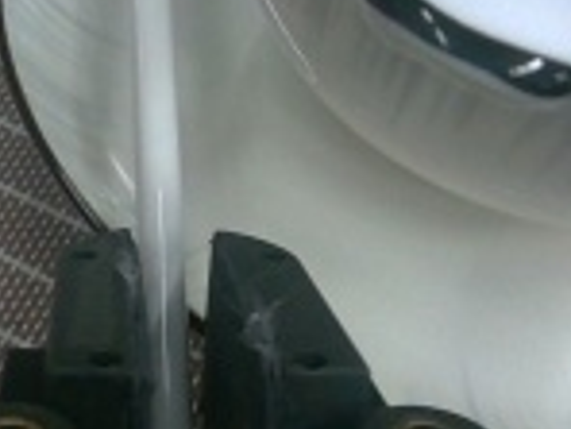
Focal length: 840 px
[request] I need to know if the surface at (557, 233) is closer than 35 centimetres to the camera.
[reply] yep
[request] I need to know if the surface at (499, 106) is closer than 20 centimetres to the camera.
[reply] yep
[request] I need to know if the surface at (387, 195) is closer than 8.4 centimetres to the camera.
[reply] nope
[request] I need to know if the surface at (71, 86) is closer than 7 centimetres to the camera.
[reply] nope
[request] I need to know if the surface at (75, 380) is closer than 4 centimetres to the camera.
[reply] nope
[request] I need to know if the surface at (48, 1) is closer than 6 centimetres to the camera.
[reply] nope
